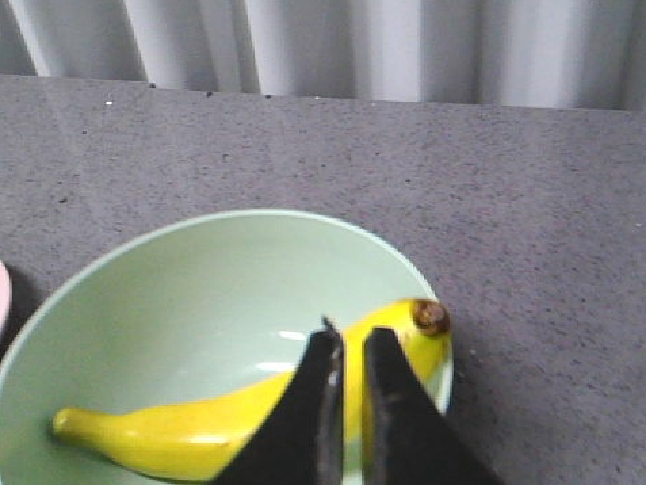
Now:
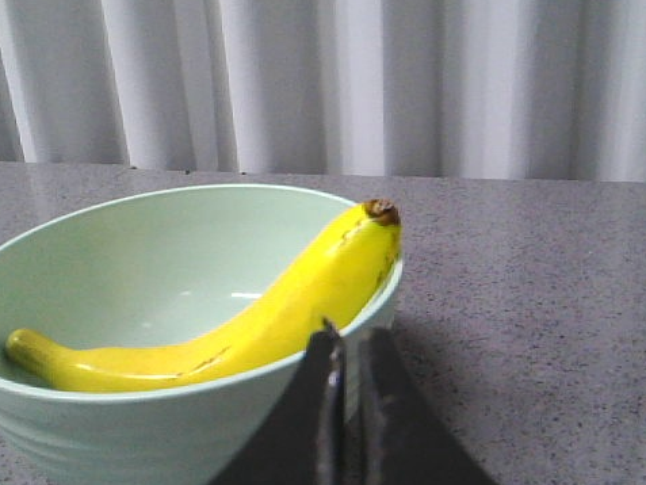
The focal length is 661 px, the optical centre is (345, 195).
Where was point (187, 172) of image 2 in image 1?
[209, 94]
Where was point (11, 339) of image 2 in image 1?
[57, 421]
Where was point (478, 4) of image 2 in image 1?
out of view
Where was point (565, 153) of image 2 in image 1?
[617, 77]
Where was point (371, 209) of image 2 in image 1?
[419, 317]
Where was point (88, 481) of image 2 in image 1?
out of view
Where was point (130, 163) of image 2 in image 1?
[148, 79]
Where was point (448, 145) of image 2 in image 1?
[489, 66]
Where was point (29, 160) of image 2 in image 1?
[41, 73]
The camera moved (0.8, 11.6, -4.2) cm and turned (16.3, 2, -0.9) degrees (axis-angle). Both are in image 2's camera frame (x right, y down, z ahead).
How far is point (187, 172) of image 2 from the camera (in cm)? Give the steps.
Match in image 1: (209, 94)
Lens distortion: small
Corrected for the turn = (209, 94) rotated by (-16.3, -2, 0.9) degrees = (185, 281)
Parallax in y = 281 - 172 = 109 px
Pixels from centre = 281 - 195 = 86 px
Depth = (focal length × move down - pixels from centre × move ahead) / parallax = (661 × 11.6 - 86 × (-4.2)) / 109 = (7667.6 - (-361.2)) / 109 = 8028.8 / 109 = 73.7 cm
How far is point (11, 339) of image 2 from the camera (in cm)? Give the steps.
Match in image 1: (57, 421)
Lens distortion: small
Corrected for the turn = (57, 421) rotated by (-16.3, -2, 0.9) degrees = (-25, 662)
Parallax in y = 662 - 339 = 323 px
Pixels from centre = 662 - 195 = 467 px
Depth = (focal length × move down - pixels from centre × move ahead) / parallax = (661 × 11.6 - 467 × (-4.2)) / 323 = (7667.6 - (-1961.4)) / 323 = 9629 / 323 = 29.8 cm
